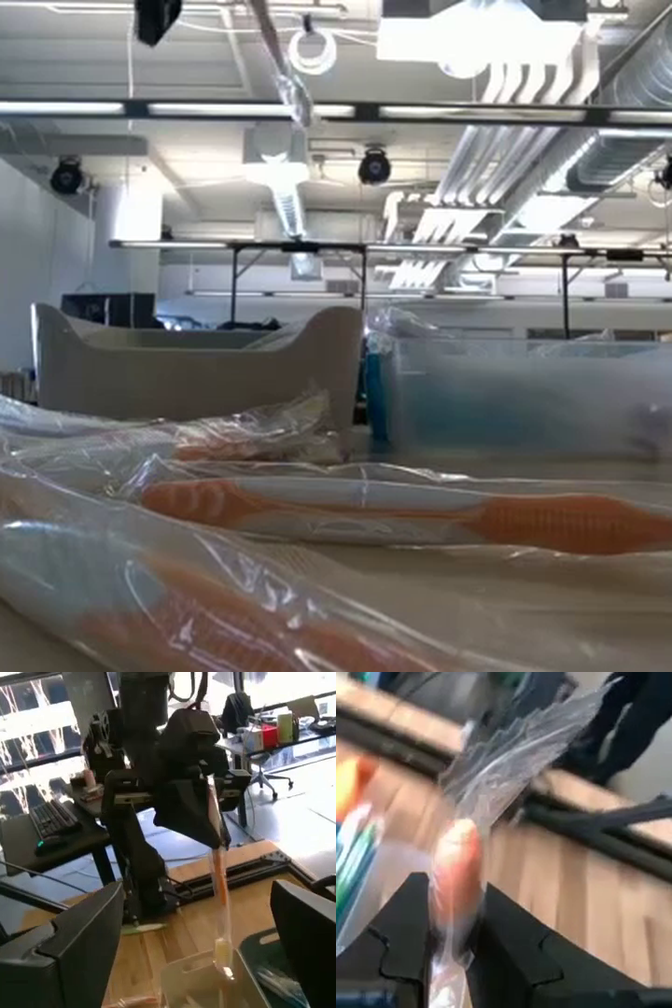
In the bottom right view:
Tell me which of the surface at 439,930 and the surface at 354,949 sits nearer to the lens. Answer in a sentence. The nearer to the camera, of the surface at 439,930 and the surface at 354,949, is the surface at 354,949.
the depth at the surface at 548,808, in centimetres? Answer in a sentence. In camera coordinates, the surface at 548,808 has a depth of 73.8 cm.
Is the surface at 402,711 nearer to the camera than the surface at 528,996, or the other way round? Answer in a sentence. The surface at 528,996 and the surface at 402,711 differ in depth, and the closer of them is the surface at 528,996.
